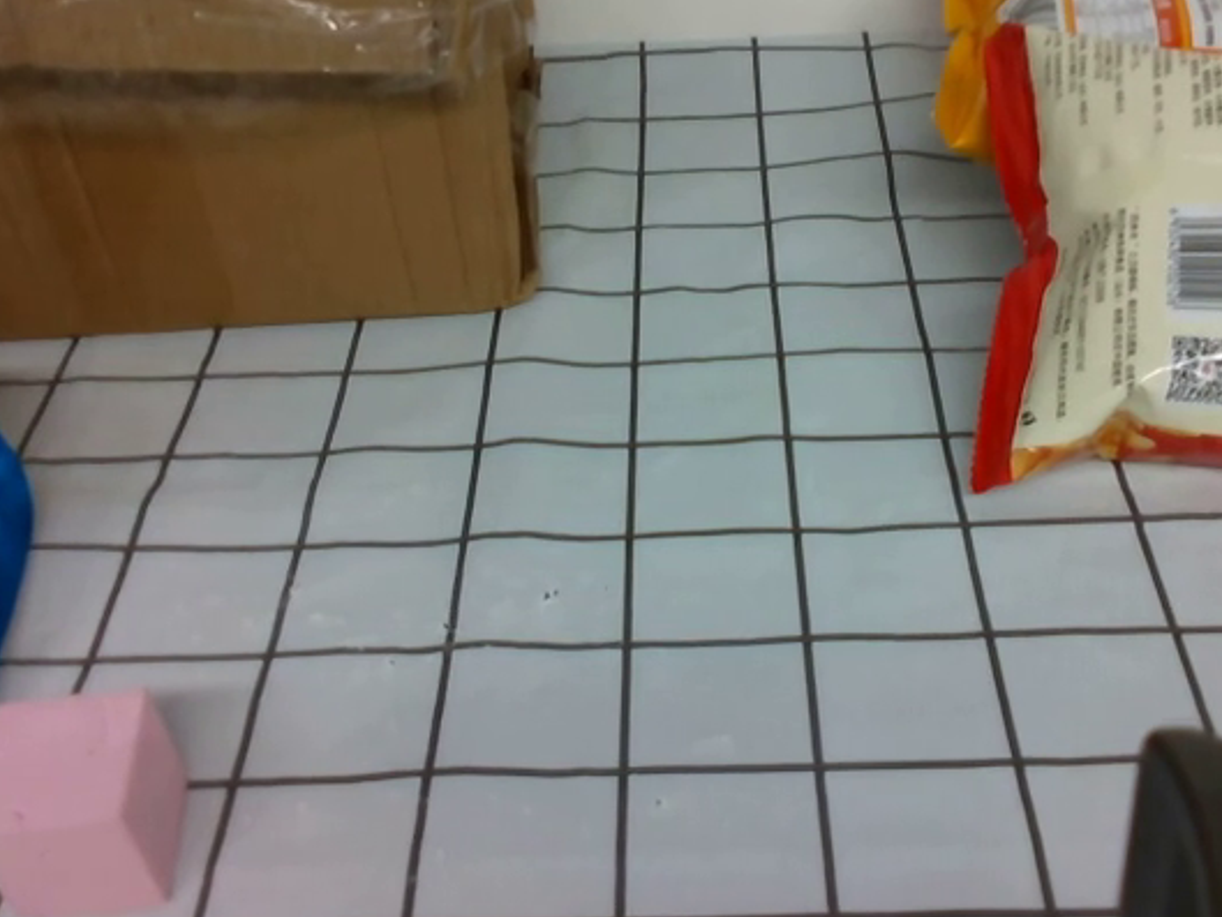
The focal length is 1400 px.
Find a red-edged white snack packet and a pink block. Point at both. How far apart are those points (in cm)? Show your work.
Red-edged white snack packet: pixel (1213, 299), depth ≈ 39.4 cm
Pink block: pixel (72, 828), depth ≈ 30.8 cm
Offset in the image plane ≈ 30.8 cm
Depth offset = 39.4 - 30.8 = 8.6 cm
Total distance = √(offset in the image plane² + depth offset²) = √(30.8² + 8.6²) = 32.0 cm
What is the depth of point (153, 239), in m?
0.456
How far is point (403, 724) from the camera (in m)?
0.366
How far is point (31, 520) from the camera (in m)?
0.420
